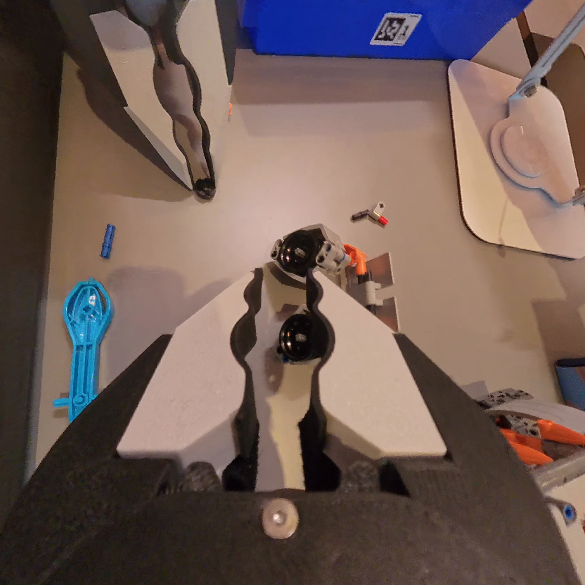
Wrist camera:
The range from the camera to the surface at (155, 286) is 8.5 in.
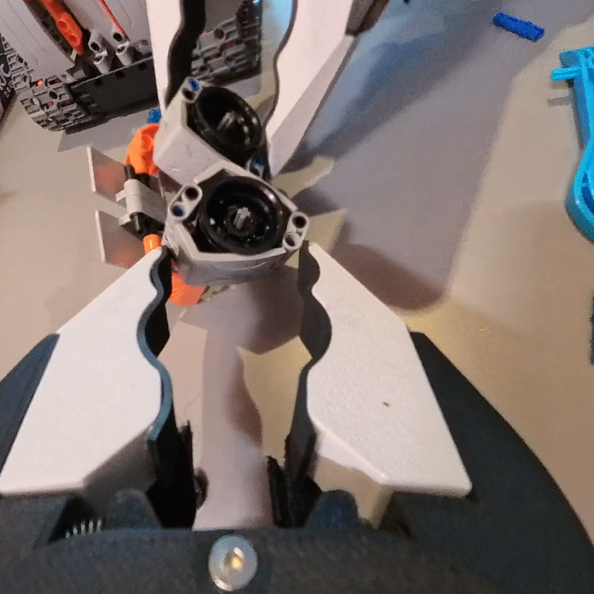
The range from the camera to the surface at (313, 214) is 7.5 in.
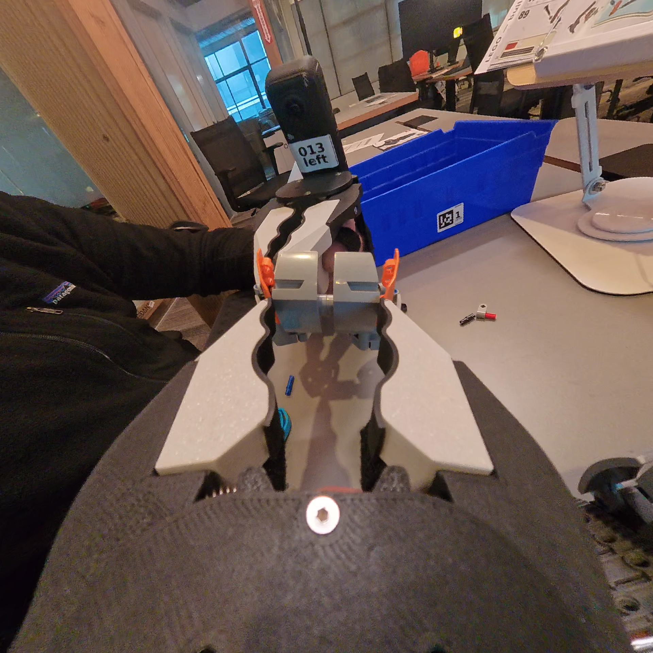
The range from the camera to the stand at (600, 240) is 12.0 in.
